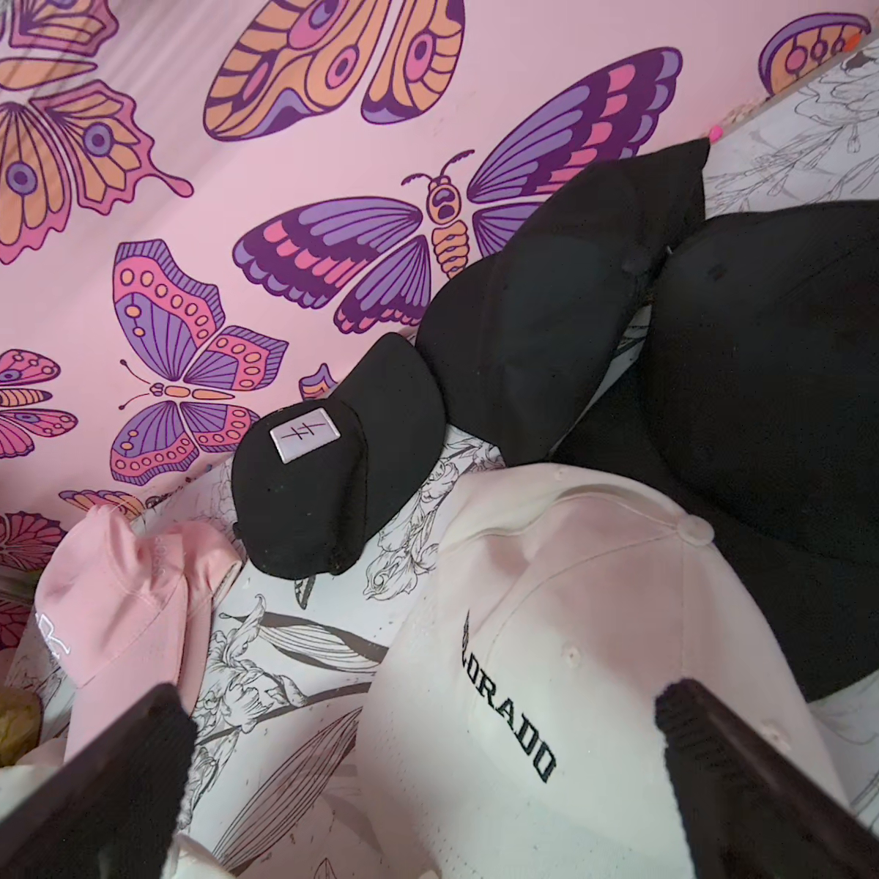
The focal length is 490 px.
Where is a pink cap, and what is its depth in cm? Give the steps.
Pixel: (124, 599)
Opposite edges: (36, 610), (205, 663)
Apparent span = √((205 − 36)² + (663 − 610)²) = 177 px
Actual span ≈ 14.2 cm
Distance = focal length × actual span / apparent span = 490 × 14.2 / 177 = 39.3 cm
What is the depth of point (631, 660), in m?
0.181
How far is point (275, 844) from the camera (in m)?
0.313
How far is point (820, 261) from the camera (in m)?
0.196
